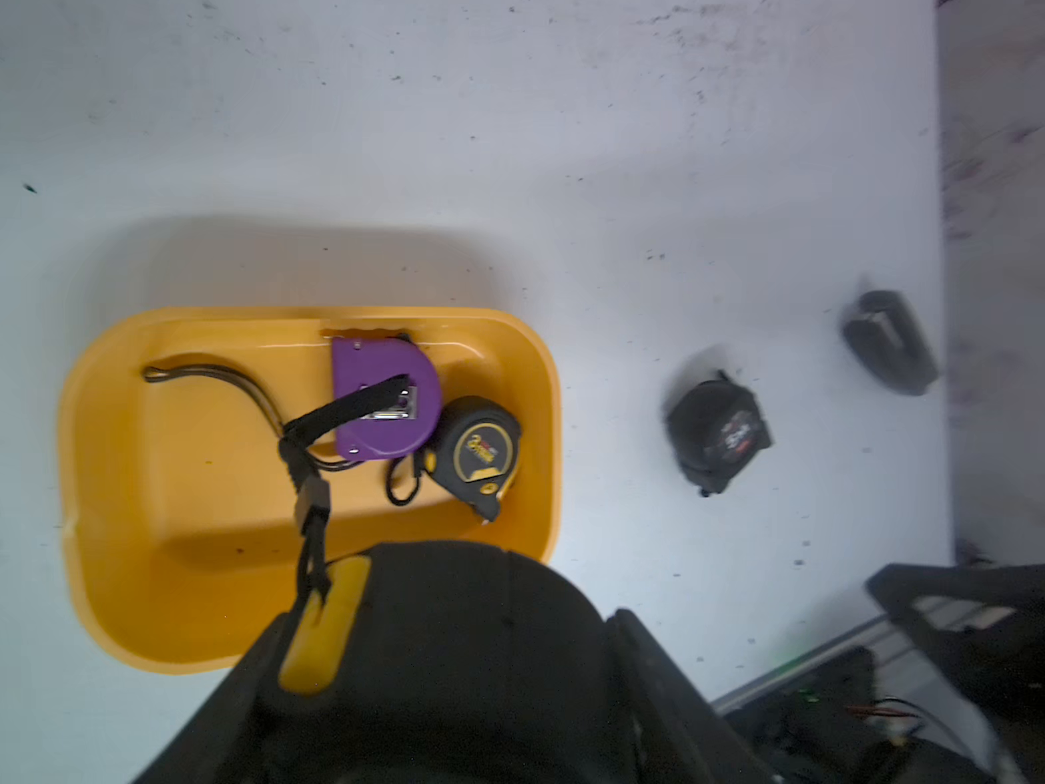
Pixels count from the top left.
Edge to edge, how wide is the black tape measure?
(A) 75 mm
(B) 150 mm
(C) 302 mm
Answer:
(A) 75 mm
